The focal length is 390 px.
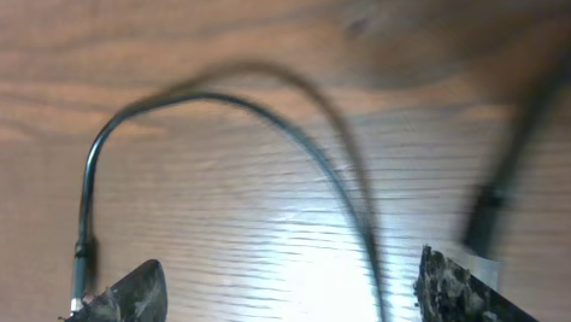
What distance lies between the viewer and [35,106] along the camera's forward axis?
0.242 meters

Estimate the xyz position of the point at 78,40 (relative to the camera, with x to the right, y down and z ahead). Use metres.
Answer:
(-0.119, -0.069, 0.221)

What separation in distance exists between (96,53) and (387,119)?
6.46 inches

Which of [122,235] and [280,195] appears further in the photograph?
[122,235]

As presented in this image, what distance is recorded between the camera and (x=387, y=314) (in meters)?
0.179

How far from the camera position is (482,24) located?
0.490ft

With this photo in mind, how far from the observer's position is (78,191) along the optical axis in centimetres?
23.9

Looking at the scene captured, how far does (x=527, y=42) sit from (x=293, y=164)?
4.16 inches

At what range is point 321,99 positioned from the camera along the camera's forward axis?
177mm

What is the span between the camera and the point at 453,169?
0.524 ft

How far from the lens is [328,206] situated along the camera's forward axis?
18.2 centimetres

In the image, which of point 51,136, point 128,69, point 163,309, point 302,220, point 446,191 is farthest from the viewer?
point 51,136

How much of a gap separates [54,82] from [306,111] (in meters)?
0.160

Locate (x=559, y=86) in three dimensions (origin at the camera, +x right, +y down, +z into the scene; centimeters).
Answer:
(10.1, -2.7, 14.3)

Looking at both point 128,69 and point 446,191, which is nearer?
point 446,191

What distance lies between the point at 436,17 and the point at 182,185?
14.6cm

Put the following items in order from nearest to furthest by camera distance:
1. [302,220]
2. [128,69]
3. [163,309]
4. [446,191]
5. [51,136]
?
1. [163,309]
2. [446,191]
3. [302,220]
4. [128,69]
5. [51,136]

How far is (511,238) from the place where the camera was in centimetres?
15.6

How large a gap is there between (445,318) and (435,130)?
0.311ft

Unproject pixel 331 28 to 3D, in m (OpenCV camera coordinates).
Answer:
(0.020, -0.058, 0.171)

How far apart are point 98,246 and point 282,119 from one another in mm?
146

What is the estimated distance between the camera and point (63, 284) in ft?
0.845
